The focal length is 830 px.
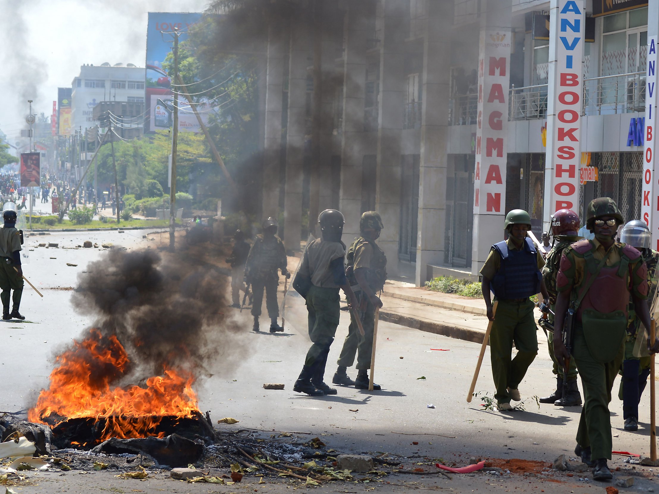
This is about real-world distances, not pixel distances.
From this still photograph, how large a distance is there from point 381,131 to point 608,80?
583 cm

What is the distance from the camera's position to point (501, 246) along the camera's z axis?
7563 mm

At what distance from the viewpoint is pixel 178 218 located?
3259 cm

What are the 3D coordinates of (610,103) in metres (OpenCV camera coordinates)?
(5.94, -3.04, 17.62)

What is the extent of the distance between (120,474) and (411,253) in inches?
852

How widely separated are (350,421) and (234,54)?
626 centimetres

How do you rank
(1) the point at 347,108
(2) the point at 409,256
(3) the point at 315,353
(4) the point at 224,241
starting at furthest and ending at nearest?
(2) the point at 409,256 → (4) the point at 224,241 → (1) the point at 347,108 → (3) the point at 315,353

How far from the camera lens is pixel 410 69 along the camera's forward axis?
43.7 ft

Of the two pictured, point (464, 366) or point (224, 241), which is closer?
point (464, 366)

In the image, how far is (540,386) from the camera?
29.2 feet

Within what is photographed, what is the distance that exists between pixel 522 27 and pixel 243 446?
16.0m

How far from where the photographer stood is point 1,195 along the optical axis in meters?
69.6

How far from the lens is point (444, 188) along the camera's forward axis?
66.7 feet

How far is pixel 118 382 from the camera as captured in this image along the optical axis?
6.53 meters

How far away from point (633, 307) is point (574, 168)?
10.4 m

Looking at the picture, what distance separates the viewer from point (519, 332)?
7463mm

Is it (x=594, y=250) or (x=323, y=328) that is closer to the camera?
(x=594, y=250)

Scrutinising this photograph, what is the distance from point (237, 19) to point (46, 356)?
15.5 feet

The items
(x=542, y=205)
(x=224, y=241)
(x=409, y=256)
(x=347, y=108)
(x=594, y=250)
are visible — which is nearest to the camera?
(x=594, y=250)

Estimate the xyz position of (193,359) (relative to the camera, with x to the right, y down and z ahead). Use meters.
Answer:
(-1.18, 0.97, 7.14)

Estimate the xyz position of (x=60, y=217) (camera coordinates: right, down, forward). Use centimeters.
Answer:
(-1718, -191, 5282)

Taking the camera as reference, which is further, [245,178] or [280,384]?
[245,178]

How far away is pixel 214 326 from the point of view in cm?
834
